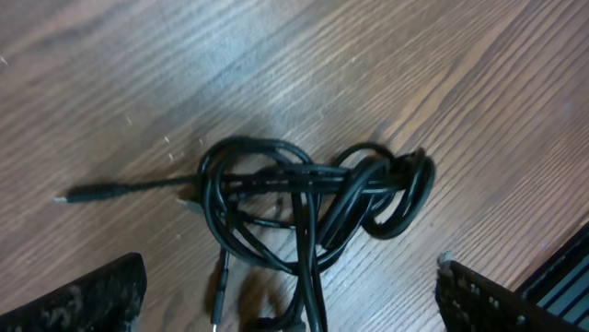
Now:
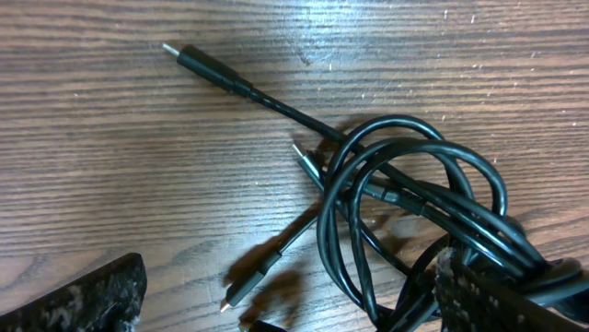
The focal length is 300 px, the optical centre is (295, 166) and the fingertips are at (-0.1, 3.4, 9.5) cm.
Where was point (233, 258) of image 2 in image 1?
[201, 294]
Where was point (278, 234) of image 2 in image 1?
[219, 258]
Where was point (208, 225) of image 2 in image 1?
[169, 283]
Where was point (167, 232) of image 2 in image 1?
[147, 305]
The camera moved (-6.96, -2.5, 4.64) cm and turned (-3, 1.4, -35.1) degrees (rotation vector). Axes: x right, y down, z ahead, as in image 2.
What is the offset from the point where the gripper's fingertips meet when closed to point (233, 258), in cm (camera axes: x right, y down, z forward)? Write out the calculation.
In image 1: (201, 294)
Lens distortion: small
Corrected for the turn = (201, 294) rotated by (3, -1.4, 35.1) degrees = (143, 200)
Disparity in x = 143 - 233 = -90 px
Pixels from centre = 143 - 295 = -152 px
Depth = (focal length · move right - pixels from centre · move ahead) / disparity = (300 · (-6.96) - (-152) · 4.64) / (-90) = (-2088 - (-705.28)) / (-90) = -1382.72 / (-90) = 15.4 cm
Right of the camera = (x - centre x) · depth / focal length = (233 - 295) · 15.4 / 300 = -3.2 cm
Down from the camera = (y - centre y) · depth / focal length = (258 - 166) · 15.4 / 300 = 4.7 cm
Offset = (right, down, depth) - fingertips = (-3.2, 4.7, 15.4) - (-0.1, 3.4, 9.5) = (-3.1, 1.3, 5.9) cm
Between the fingers? no
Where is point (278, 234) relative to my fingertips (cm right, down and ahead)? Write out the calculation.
In image 1: (219, 258)
Lens distortion: small
Corrected for the turn = (219, 258) rotated by (3, -1.4, 35.1) degrees = (178, 181)
Disparity in x = 178 - 278 = -100 px
Pixels from centre = 178 - 295 = -117 px
Depth = (focal length · move right - pixels from centre · move ahead) / disparity = (300 · (-6.96) - (-117) · 4.64) / (-100) = (-2088 - (-542.88)) / (-100) = -1545.12 / (-100) = 15.5 cm
Right of the camera = (x - centre x) · depth / focal length = (278 - 295) · 15.5 / 300 = -0.9 cm
Down from the camera = (y - centre y) · depth / focal length = (234 - 166) · 15.5 / 300 = 3.5 cm
Offset = (right, down, depth) - fingertips = (-0.9, 3.5, 15.5) - (-0.1, 3.4, 9.5) = (-0.8, 0.1, 6.0) cm
Between the fingers? no
